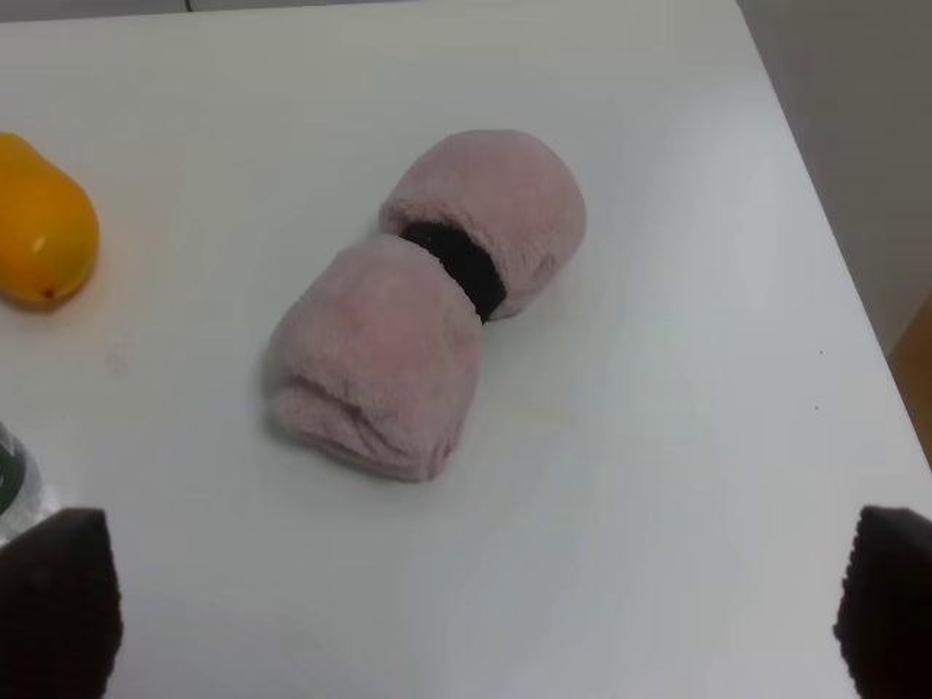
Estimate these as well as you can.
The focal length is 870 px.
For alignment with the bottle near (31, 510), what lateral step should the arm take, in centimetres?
left by 19.1 cm

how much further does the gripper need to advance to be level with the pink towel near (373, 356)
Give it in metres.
about 0.229 m

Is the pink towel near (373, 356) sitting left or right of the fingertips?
left

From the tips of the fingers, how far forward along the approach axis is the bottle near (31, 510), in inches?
about 9.1 in

